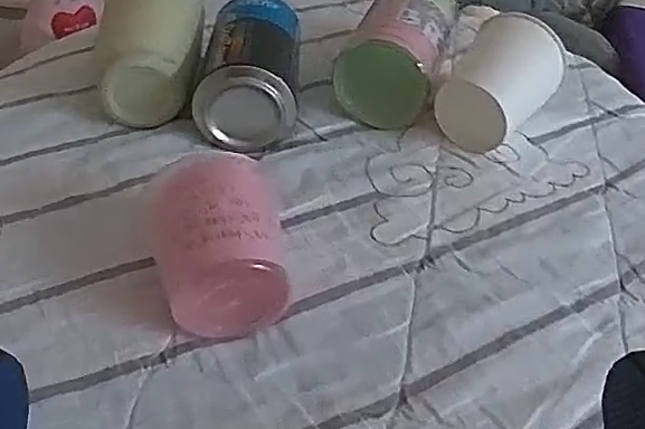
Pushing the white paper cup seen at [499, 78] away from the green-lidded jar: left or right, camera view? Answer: right
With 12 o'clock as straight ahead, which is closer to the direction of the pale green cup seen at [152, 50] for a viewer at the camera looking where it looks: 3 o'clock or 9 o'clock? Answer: 9 o'clock
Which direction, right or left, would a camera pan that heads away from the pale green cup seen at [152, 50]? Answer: right
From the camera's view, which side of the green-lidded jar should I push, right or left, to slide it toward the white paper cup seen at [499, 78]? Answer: left
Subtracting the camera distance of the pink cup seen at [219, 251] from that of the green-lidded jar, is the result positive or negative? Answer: positive
